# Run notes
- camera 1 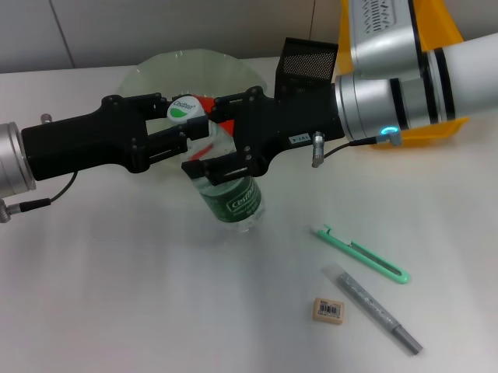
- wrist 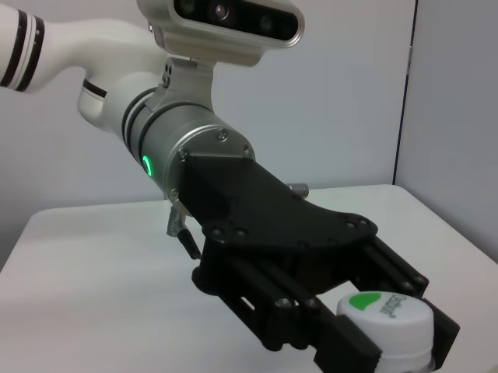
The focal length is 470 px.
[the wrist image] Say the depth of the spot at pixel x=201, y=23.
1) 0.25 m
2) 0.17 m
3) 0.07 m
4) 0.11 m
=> 1
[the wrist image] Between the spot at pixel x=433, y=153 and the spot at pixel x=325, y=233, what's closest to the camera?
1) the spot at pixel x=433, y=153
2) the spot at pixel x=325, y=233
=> 2
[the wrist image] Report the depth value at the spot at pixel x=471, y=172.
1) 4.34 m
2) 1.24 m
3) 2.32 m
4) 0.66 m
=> 4
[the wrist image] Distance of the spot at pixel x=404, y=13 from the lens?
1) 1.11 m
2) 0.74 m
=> 2
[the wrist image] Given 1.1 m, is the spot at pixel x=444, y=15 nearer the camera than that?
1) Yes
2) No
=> 1
